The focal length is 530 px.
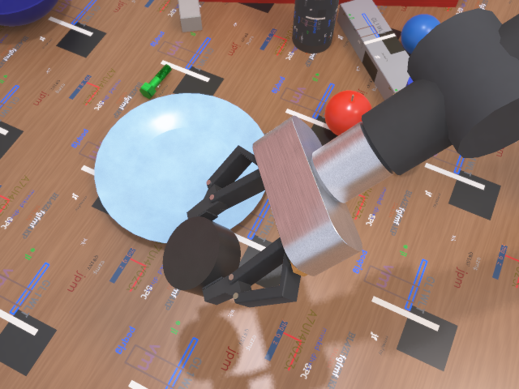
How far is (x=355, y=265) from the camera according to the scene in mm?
610

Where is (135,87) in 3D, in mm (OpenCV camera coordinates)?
(-172, -147, 731)

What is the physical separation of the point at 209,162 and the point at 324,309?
0.760 ft

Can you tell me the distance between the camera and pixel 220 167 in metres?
0.430

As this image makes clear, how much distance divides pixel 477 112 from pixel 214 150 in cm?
42.0

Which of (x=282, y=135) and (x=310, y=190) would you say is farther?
(x=282, y=135)

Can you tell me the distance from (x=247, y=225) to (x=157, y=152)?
0.153m

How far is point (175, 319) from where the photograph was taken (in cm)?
58.0

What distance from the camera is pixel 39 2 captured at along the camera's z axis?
72.7cm

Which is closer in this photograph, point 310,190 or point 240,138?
point 310,190

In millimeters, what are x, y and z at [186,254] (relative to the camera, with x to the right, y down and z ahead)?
(-57, 47, 413)

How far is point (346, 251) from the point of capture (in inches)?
13.61

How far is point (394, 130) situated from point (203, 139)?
0.390 meters

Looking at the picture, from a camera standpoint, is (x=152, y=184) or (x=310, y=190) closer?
(x=310, y=190)

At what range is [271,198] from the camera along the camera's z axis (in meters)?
0.371

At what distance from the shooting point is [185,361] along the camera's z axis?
1.834 feet

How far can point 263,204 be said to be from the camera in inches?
25.47

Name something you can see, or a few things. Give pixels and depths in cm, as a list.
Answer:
- cylinder (199, 254): 40.5 cm
- block (190, 15): 75.7 cm
